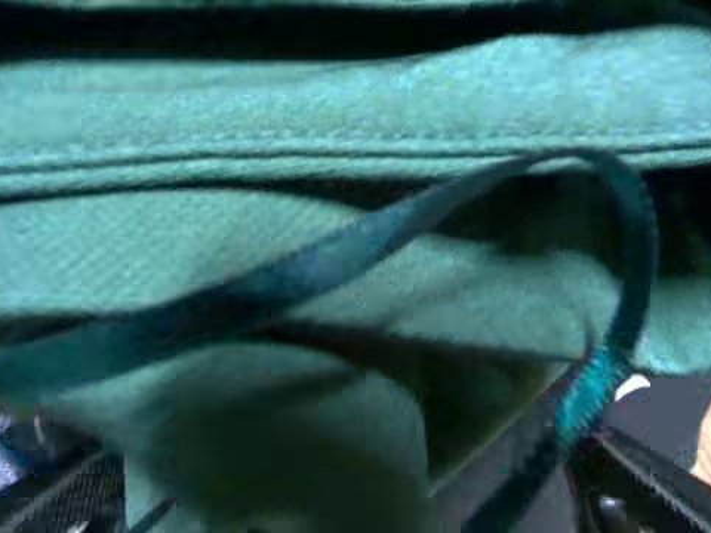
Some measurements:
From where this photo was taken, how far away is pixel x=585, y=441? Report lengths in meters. 0.088 meters.
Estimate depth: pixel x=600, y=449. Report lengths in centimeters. 8.2 centimeters.
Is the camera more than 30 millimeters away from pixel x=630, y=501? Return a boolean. True
